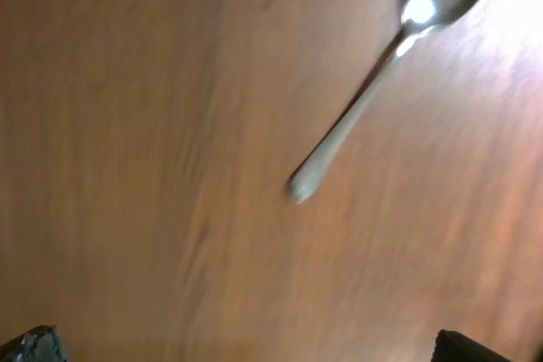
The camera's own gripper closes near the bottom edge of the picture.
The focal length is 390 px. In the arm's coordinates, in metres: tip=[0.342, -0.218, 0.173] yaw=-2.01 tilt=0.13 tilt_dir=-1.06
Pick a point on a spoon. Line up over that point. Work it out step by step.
Spoon: pixel (424, 19)
Spot straight below the gripper: (226, 172)
Gap right in the image ~ 0.126 m
Gap up in the image ~ 0.098 m
Image right, in the arm's axes = (cos(yaw), sin(yaw)) = (cos(-2.01), sin(-2.01)) = (-0.425, -0.905)
Image up, in the arm's axes = (-sin(yaw), cos(yaw)) = (0.905, -0.425)
Move = gap right * image right + gap up * image up = 0.126 * (-0.425, -0.905) + 0.098 * (0.905, -0.425) = (0.035, -0.156) m
Goal = tip + move = (0.342, -0.218) + (0.035, -0.156) = (0.377, -0.374) m
Distance to move = sqrt(0.035**2 + (-0.156)**2) = 0.160 m
Lined up to begin with (within 0.02 m)? 0.160 >= 0.02, so no
